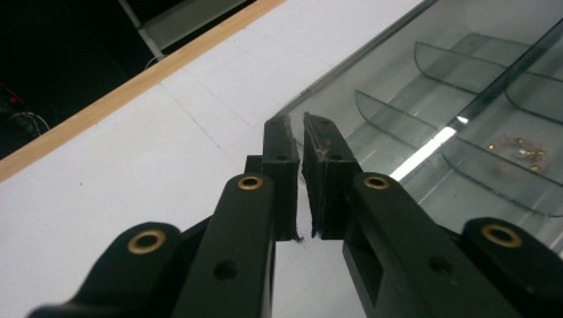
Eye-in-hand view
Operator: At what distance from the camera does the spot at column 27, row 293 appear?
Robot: approximately 7.3 in
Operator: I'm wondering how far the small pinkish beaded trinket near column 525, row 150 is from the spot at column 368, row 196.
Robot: approximately 5.6 in
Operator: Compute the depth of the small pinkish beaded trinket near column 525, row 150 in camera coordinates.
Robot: approximately 6.2 in
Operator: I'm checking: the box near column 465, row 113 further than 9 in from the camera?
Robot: no
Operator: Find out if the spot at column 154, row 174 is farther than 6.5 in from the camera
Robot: yes
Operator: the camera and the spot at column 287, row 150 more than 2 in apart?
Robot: yes
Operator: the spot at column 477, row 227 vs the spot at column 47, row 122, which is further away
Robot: the spot at column 47, row 122
